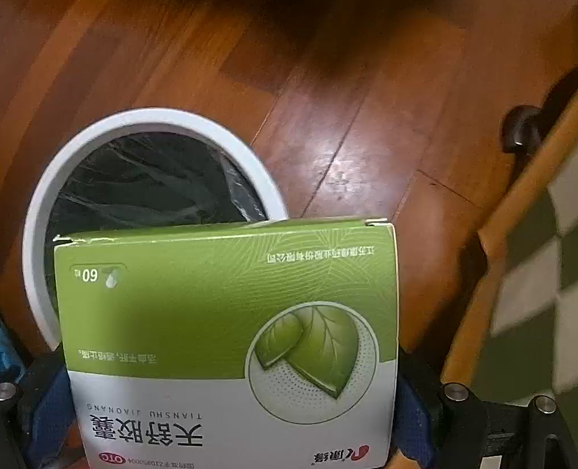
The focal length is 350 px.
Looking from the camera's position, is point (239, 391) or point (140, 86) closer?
point (239, 391)

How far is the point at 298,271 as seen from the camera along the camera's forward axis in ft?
0.28

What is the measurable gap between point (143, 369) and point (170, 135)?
24.3 centimetres

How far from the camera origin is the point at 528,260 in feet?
0.91

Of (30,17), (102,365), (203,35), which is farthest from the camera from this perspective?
(30,17)

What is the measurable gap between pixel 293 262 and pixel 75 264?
5.5 centimetres

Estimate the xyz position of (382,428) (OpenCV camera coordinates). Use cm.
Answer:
(2.8, 5.4, 8.6)

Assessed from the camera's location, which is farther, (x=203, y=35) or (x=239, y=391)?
(x=203, y=35)

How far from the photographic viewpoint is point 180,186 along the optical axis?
41.2 cm

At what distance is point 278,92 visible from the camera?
1.773ft

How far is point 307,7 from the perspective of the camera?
0.55m

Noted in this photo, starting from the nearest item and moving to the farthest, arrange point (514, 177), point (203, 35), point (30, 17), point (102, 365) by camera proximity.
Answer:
point (102, 365) → point (514, 177) → point (203, 35) → point (30, 17)

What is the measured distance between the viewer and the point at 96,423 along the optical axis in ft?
0.25

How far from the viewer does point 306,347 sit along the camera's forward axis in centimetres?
8.4

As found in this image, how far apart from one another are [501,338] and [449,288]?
257 millimetres

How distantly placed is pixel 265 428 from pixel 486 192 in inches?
21.12

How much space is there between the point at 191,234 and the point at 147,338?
0.03 metres

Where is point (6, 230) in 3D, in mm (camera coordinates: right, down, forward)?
(-602, -4, 578)

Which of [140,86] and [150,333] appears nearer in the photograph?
[150,333]

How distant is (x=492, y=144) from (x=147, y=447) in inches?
23.70

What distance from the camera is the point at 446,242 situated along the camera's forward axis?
498 mm

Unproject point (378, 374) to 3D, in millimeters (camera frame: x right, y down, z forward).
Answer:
(25, 37, 86)

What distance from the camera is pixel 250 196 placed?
26.7 centimetres
